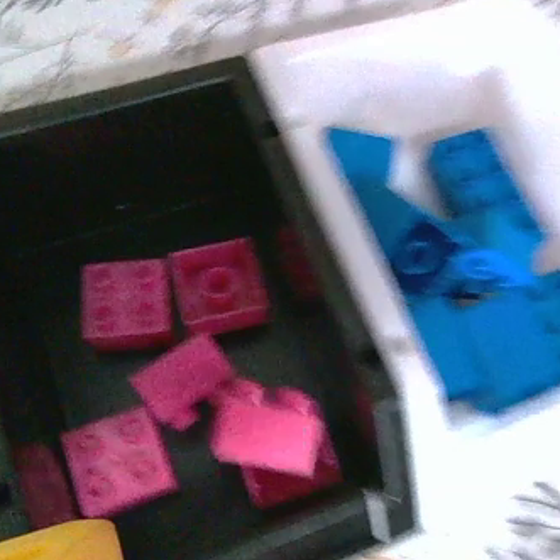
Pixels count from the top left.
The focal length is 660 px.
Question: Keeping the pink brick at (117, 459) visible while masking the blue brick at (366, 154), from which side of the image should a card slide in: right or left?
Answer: right

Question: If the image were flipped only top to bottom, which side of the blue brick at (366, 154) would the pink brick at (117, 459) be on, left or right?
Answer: left

